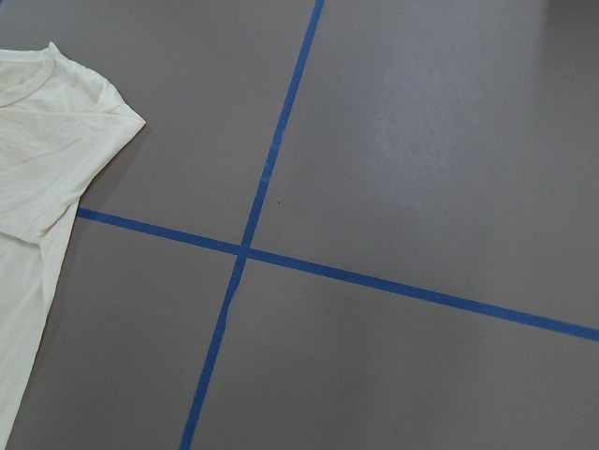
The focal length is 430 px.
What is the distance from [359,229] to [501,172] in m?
0.152

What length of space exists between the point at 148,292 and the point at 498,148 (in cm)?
37.7

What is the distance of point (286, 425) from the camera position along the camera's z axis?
38.0 centimetres

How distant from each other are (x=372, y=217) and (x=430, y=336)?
0.123 meters

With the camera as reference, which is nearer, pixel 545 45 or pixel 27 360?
pixel 27 360

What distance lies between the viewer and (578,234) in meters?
0.407

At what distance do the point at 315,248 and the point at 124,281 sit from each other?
0.628ft

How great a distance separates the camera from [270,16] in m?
0.502

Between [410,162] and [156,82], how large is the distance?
295 millimetres

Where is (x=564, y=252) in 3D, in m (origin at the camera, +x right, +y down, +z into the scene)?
(0.246, 0.027, 0.403)

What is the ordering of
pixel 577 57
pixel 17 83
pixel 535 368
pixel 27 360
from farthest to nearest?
pixel 17 83
pixel 577 57
pixel 27 360
pixel 535 368

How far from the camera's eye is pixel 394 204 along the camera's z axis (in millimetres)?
429

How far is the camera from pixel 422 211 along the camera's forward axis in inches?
16.72

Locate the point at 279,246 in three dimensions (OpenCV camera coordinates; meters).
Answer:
(-0.021, 0.022, 0.426)

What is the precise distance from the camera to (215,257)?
0.427 meters

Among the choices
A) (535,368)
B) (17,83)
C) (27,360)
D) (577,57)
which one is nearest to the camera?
(535,368)

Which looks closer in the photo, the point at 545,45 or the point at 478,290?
the point at 478,290

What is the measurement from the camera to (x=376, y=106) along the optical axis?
460 mm

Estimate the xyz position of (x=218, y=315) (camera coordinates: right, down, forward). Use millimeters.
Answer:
(-78, 87, 411)

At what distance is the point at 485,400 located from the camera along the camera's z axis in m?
0.374

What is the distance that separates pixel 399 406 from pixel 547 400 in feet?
0.413

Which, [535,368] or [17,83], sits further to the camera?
[17,83]

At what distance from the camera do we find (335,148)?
45.0cm
